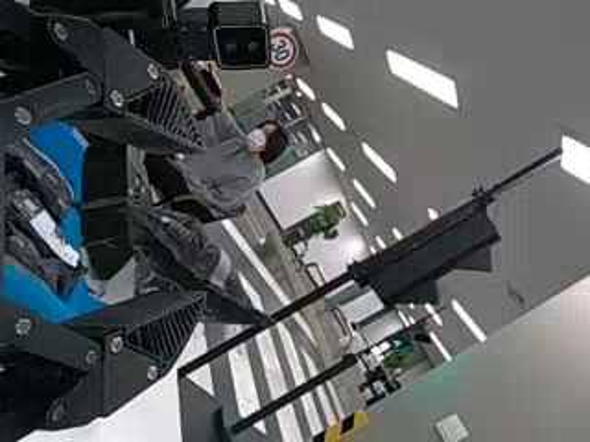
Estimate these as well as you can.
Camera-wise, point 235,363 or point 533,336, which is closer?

Point 533,336, I think.

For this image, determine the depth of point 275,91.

Estimated at 7.20 m.

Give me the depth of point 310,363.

It's 6.00 m away.

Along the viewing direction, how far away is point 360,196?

The depth is 7.27 m.

